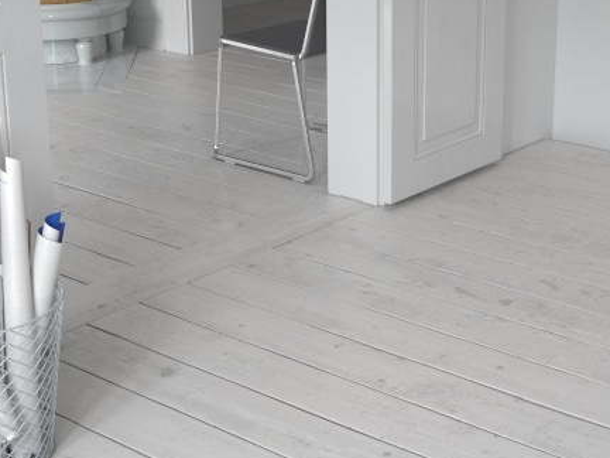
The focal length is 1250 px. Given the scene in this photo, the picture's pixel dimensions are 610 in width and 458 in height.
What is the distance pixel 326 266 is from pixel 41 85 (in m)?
1.08

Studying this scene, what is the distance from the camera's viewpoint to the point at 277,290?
357 centimetres

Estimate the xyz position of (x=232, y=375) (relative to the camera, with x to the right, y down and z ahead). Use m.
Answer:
(-0.17, 0.35, 3.09)

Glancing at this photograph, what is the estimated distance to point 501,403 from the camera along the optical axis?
9.56ft

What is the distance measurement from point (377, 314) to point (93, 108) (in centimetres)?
247

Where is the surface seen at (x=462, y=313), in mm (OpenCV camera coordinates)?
(425, 228, 3388)

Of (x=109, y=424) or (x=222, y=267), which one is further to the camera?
(x=222, y=267)

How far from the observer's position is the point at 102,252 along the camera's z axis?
3.88 meters

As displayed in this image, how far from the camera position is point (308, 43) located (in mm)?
4362

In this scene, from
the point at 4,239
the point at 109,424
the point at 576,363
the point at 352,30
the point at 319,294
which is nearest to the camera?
the point at 4,239

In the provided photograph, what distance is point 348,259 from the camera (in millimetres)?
3780

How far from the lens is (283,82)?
19.3 ft

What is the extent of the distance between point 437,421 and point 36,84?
1.21 metres

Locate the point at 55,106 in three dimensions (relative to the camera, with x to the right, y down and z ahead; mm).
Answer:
(-1060, -529, 5519)

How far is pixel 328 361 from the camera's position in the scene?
10.3 ft

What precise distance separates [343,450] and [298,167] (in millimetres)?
2028

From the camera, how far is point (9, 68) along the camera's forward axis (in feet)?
9.61

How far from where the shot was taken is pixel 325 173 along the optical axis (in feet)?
15.0

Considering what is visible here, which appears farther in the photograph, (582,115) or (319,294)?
(582,115)

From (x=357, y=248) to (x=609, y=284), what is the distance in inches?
30.8

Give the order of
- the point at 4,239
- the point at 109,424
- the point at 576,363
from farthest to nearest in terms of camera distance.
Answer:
the point at 576,363, the point at 109,424, the point at 4,239

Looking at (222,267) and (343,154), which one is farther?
(343,154)

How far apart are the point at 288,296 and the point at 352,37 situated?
1004mm
